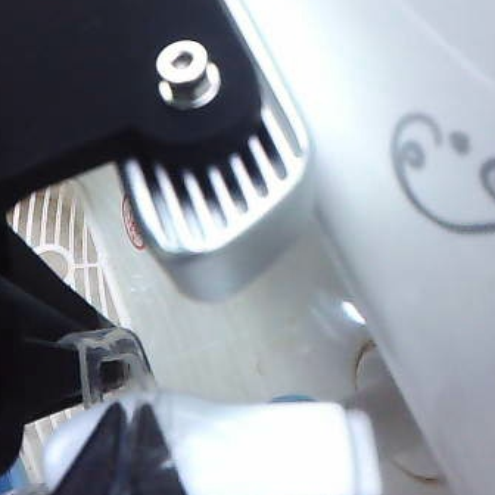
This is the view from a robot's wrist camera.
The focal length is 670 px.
Does the vertical switch seen at 252,454 appear on the left or right relative to the tool tip? Answer in JSON.
Answer:
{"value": "right"}
How far does the vertical switch seen at 252,454 lie from the point of view of this shot in centimeters? Answer in JSON.
Answer:
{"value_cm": 9.9}
